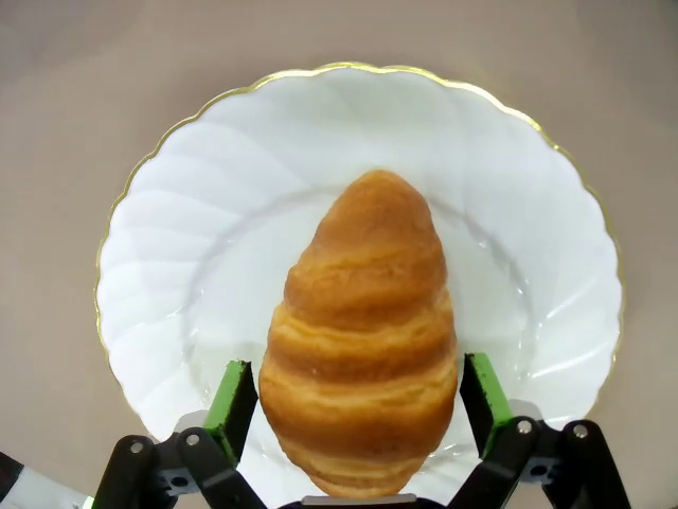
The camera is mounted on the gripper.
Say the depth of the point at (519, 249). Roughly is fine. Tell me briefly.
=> Close to 116mm.
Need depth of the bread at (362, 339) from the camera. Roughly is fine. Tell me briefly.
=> Maybe 102mm.
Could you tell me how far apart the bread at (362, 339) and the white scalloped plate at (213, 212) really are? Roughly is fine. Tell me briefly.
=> Roughly 62mm.
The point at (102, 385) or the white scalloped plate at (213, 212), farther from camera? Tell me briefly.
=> The point at (102, 385), I'd say.
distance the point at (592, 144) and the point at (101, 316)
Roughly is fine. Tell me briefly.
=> Roughly 202mm.
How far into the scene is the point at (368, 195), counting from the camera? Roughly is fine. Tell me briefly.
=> That's 101mm.
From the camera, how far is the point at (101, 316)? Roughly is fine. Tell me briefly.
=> Approximately 138mm.
